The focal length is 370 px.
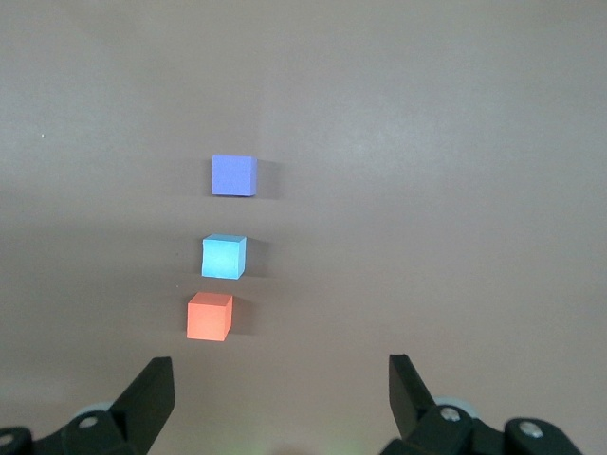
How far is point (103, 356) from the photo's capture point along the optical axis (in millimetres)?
670

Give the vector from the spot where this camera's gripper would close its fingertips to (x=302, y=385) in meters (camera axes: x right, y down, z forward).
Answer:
(0.004, 0.226, 0.505)

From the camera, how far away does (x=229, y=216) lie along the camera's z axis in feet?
2.062

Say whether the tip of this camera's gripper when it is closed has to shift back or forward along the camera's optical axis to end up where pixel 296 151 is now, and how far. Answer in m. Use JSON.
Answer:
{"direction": "forward", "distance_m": 0.445}

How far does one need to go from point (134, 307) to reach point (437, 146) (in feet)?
1.955

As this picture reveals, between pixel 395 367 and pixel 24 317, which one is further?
pixel 24 317

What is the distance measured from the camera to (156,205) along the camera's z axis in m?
0.628

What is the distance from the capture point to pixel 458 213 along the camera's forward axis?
61.7cm

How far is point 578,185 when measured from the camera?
60.5cm

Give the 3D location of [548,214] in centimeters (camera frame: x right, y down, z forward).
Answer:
(40.9, -2.4, 61.4)

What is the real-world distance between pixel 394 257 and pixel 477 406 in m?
0.323

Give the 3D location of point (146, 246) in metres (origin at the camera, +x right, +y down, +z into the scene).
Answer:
(-0.278, 0.031, 0.639)

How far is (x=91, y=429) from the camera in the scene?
10.0 cm

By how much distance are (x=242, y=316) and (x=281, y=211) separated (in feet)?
0.655

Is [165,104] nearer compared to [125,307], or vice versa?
[165,104]

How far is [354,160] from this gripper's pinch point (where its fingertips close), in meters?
0.486

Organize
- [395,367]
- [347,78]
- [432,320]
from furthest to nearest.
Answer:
[432,320] → [347,78] → [395,367]

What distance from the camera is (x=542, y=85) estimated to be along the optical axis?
58.4 centimetres

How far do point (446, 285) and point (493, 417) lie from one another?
27.2cm

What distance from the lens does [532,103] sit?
0.589 meters

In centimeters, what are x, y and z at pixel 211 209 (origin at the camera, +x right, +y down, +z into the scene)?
(-16.2, -3.3, 62.8)

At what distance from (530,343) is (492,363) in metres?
0.075

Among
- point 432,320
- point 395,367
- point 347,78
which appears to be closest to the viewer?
point 395,367

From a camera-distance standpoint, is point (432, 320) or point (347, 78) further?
point (432, 320)

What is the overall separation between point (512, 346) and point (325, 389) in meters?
0.343

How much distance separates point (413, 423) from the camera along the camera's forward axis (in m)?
0.119

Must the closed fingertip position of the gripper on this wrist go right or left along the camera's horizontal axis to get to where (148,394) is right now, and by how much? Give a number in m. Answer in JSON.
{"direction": "left", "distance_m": 0.045}
